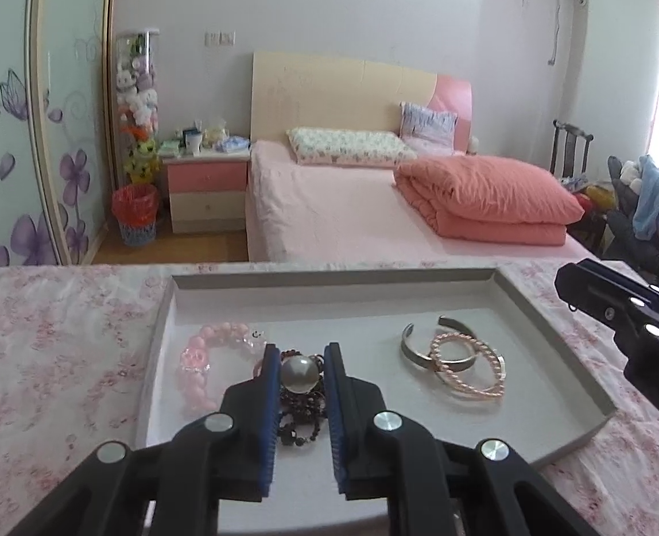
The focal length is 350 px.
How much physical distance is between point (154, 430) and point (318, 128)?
2004 mm

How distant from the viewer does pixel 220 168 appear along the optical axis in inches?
68.51

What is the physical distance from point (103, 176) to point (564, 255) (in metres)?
2.377

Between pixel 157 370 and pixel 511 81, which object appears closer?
pixel 157 370

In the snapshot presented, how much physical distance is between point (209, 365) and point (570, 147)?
9.274 ft

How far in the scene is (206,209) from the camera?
6.052 ft

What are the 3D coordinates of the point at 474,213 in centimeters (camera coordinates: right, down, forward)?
(49.9, -18.4, 113.2)

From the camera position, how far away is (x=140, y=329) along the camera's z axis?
261mm

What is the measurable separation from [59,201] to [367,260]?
4.317ft

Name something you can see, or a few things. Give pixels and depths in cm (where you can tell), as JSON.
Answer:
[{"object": "nightstand", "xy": [206, 188], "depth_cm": 177.9}, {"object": "grey tray", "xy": [557, 349], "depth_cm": 26.5}, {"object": "red bin", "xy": [135, 213], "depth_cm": 161.9}, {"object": "pink bead bracelet", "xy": [195, 371]}, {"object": "dark bead string", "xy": [298, 412]}, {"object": "pink bed", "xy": [361, 205], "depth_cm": 134.8}]

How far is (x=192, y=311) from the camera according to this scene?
10.99 inches

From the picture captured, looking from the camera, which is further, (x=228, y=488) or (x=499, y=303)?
(x=499, y=303)

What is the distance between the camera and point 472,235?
1.199 meters

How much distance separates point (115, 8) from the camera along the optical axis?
134.8cm

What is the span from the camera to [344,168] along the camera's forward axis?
169.9 centimetres

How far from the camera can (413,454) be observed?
2.58 inches

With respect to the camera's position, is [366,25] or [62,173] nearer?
[62,173]

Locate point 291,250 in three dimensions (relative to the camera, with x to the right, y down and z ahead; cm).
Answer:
(-11.0, -5.2, 102.0)
